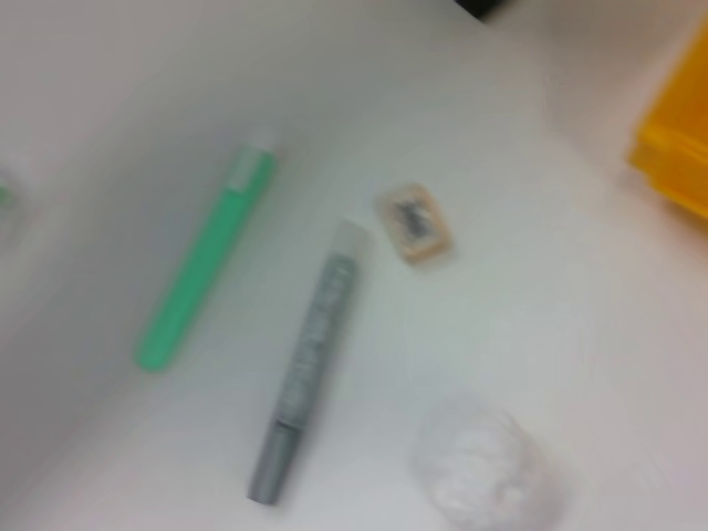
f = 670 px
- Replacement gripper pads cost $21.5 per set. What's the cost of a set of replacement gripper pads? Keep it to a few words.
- $21.5 per set
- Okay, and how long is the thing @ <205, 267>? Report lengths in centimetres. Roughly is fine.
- roughly 13 centimetres
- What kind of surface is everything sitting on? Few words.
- A plain white surface
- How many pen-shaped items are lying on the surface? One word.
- Two
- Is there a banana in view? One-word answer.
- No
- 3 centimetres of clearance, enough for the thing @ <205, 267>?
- yes
